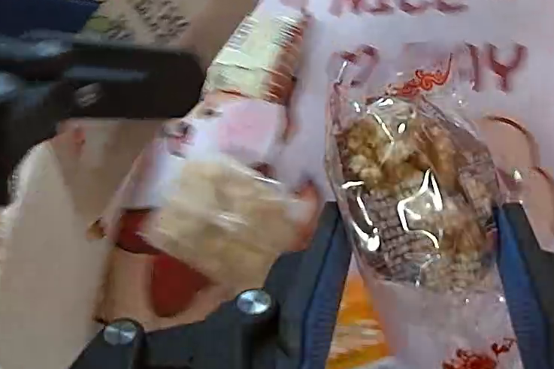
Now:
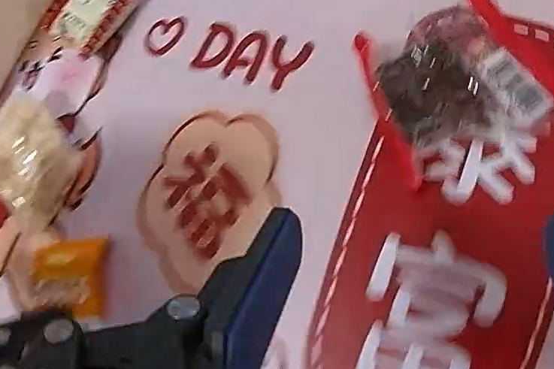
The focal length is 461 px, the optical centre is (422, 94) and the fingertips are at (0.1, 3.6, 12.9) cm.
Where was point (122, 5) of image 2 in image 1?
[295, 46]
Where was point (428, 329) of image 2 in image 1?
out of view
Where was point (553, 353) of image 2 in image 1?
out of view
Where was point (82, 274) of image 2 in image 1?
[358, 319]
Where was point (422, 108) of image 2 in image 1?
out of view
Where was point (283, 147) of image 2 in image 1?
[536, 136]
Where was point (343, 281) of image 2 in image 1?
out of view
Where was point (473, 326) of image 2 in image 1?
out of view
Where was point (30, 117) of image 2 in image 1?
[220, 176]
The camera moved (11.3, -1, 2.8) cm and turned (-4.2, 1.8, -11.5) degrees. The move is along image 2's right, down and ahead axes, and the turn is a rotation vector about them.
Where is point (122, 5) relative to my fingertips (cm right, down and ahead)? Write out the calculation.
In image 1: (295, 46)
Lens distortion: too large to triangulate
Depth by eye ≈ 24.4 cm
Right of the camera ≈ -19.1 cm
Down from the camera ≈ -5.7 cm
From the fingertips = (right, down, depth) - fingertips = (-19.1, -5.7, 24.4) - (0.1, 3.6, 12.9) = (-19.2, -9.3, 11.5) cm
Between the fingers? no
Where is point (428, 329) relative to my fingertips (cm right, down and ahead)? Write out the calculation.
In image 1: out of view, so can't triangulate
Depth by eye ≈ 16.6 cm
Right of the camera ≈ 0.2 cm
Down from the camera ≈ 9.3 cm
From the fingertips = (right, down, depth) - fingertips = (0.2, 9.3, 16.6) - (0.1, 3.6, 12.9) = (0.1, 5.7, 3.7) cm
Between the fingers? no
